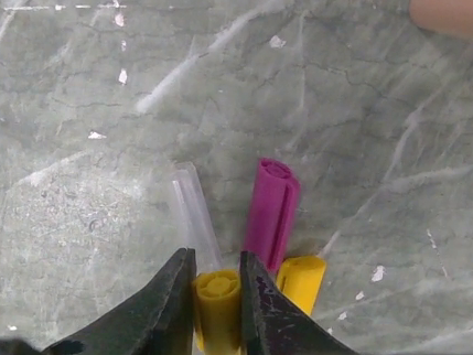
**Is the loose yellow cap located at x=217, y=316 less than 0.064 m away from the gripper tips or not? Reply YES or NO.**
YES.

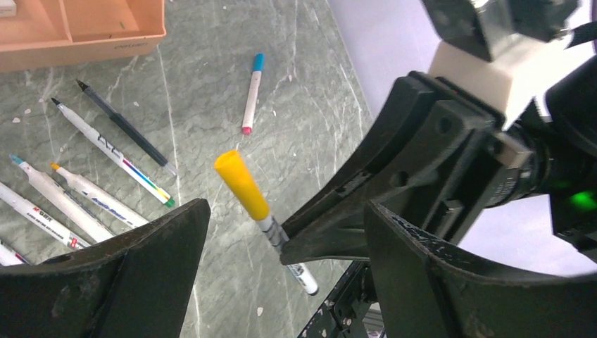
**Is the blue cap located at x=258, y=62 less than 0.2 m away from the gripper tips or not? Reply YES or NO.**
NO.

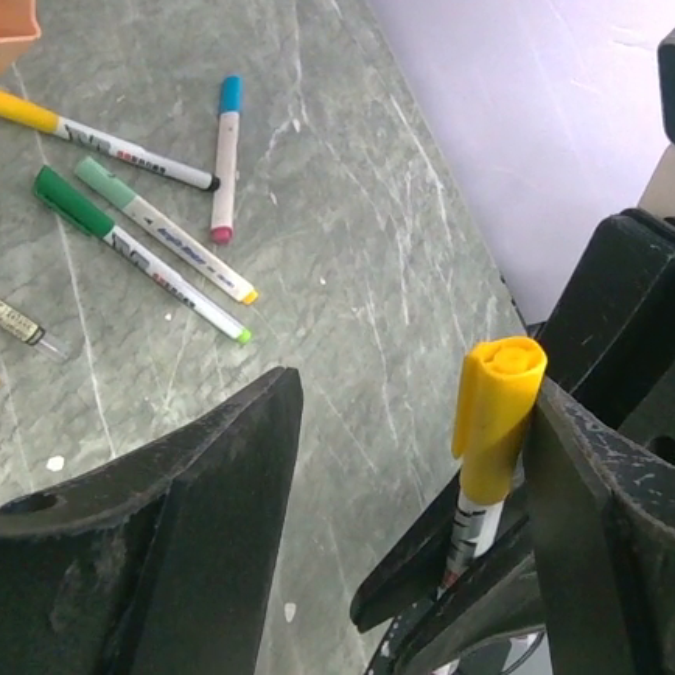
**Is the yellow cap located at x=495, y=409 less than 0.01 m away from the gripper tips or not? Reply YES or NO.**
NO.

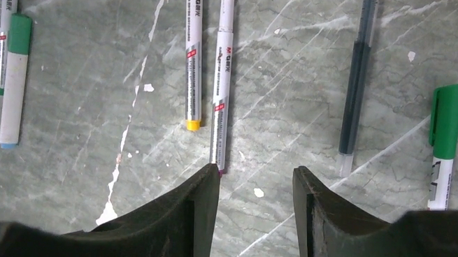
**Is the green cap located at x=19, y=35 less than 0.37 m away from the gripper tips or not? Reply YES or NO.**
YES.

